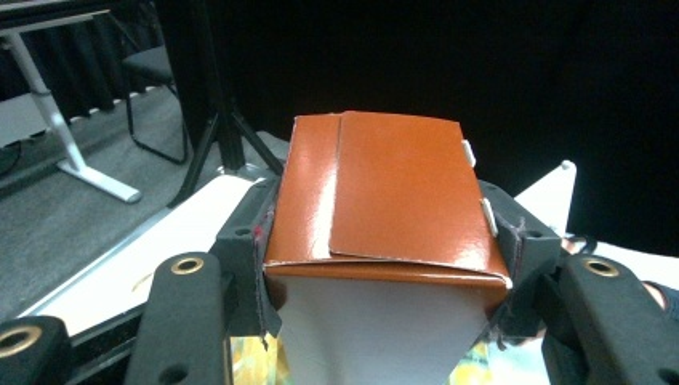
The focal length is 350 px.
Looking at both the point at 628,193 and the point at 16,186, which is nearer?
the point at 628,193

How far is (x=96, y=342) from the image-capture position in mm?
61

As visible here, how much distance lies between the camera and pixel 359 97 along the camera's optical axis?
1270 mm

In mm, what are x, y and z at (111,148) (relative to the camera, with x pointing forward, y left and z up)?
(1785, 1180, 230)

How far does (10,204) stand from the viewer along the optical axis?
1432mm

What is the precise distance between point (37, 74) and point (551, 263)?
1.807 meters

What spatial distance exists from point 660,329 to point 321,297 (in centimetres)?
6.0

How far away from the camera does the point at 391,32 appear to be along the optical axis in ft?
3.525

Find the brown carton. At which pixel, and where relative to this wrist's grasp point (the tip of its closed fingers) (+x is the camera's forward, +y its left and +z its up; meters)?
(388, 199), offset (-0.025, -0.003, 0.006)

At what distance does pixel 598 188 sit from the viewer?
39.18 inches

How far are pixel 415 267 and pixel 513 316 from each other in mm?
27

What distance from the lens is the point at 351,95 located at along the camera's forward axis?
1.284 metres

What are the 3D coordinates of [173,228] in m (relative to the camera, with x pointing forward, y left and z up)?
(0.542, 0.259, -0.056)

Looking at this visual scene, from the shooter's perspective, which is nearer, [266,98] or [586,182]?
[586,182]

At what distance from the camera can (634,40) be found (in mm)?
795

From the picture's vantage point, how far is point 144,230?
1.354 metres

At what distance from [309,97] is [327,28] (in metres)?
0.285

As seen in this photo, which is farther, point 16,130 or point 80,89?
point 80,89
